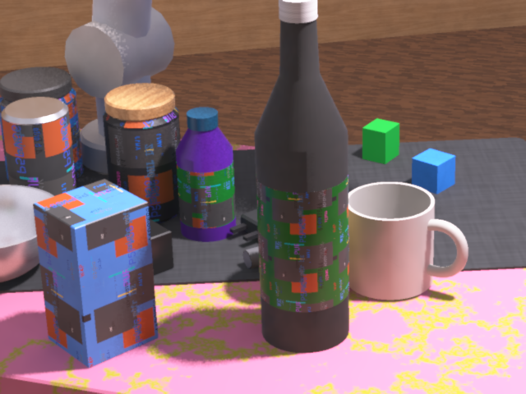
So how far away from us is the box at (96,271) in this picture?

That's 113 cm.

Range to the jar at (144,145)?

About 135 cm from the camera.

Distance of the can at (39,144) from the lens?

134 cm or so.

